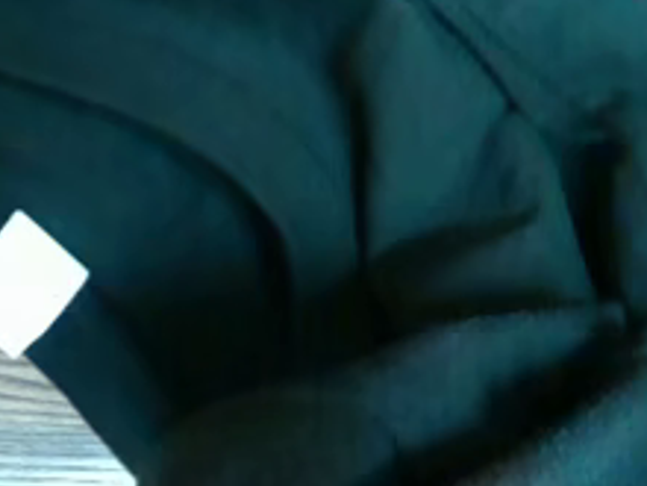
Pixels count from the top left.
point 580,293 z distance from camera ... 263 millimeters
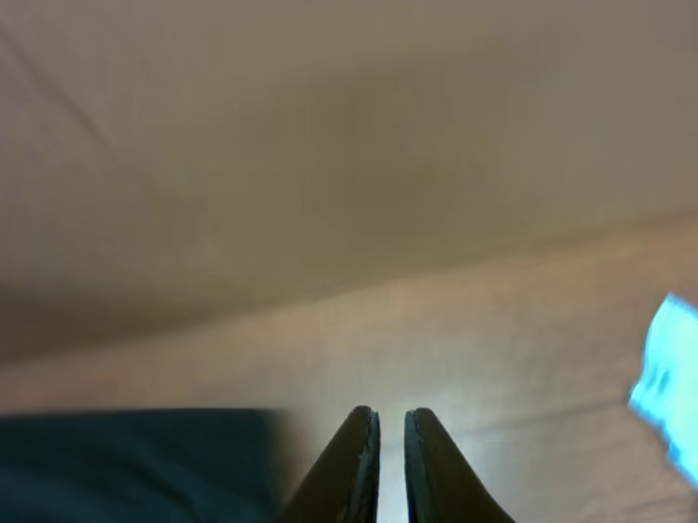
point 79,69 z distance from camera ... 246 millimeters
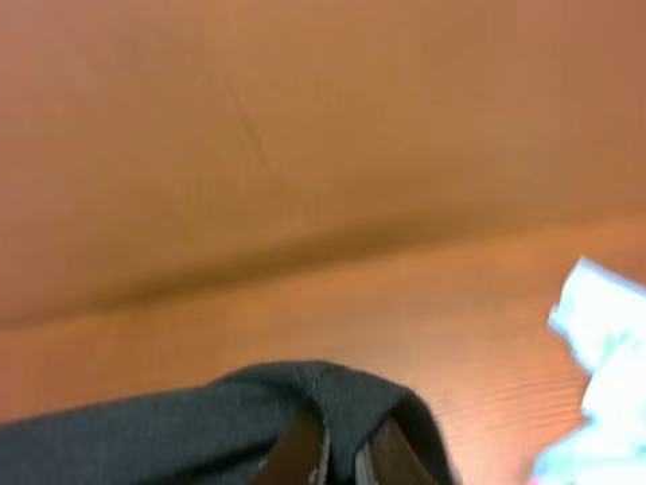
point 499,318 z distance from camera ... 635 millimeters
